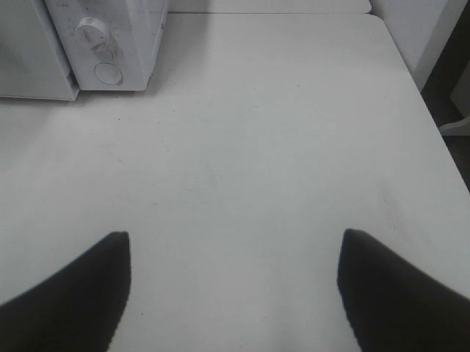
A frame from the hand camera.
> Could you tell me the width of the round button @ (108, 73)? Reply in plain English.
In reality, the round button @ (108, 73) is 3.5 cm wide.
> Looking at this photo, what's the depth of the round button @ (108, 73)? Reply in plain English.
The scene depth at the round button @ (108, 73) is 49.6 cm.
